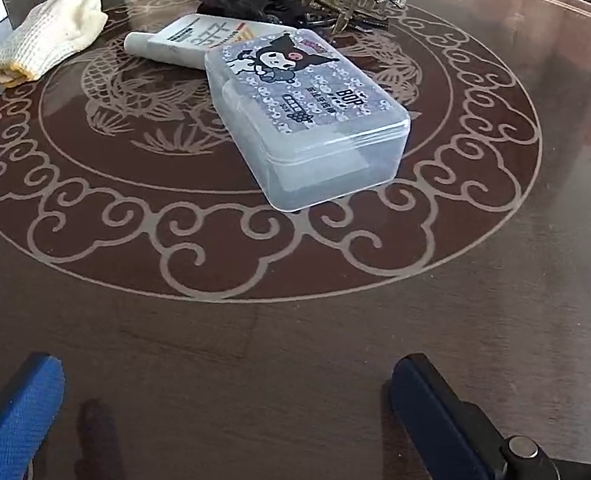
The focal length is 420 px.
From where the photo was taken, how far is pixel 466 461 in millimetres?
73

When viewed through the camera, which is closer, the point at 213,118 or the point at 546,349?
the point at 546,349

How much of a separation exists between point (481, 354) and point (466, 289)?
25 mm

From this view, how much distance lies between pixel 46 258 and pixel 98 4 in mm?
214

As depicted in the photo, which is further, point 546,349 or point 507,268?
point 507,268

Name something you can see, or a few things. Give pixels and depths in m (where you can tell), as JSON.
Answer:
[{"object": "white tube", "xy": [196, 35], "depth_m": 0.232}, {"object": "clear plastic box", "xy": [301, 110]}, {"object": "cream knitted glove", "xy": [50, 39], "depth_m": 0.224}, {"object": "round brown table", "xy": [284, 316], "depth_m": 0.135}]

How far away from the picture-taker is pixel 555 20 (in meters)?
0.34

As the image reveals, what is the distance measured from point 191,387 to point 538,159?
0.20m

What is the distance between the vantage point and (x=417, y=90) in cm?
22.3

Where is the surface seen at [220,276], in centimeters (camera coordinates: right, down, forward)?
(-2.6, 1.3, 14.4)

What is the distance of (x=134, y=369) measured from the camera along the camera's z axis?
0.397 feet

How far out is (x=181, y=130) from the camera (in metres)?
0.19

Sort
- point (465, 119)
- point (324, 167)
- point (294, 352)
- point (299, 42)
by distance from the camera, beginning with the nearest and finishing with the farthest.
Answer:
1. point (294, 352)
2. point (324, 167)
3. point (299, 42)
4. point (465, 119)

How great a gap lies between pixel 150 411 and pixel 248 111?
110 millimetres

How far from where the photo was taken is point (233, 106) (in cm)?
16.2

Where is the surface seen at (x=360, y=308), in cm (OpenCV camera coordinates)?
(2.2, 2.3, 13.8)

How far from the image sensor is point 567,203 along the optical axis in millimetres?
174

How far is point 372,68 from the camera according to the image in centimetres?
23.6
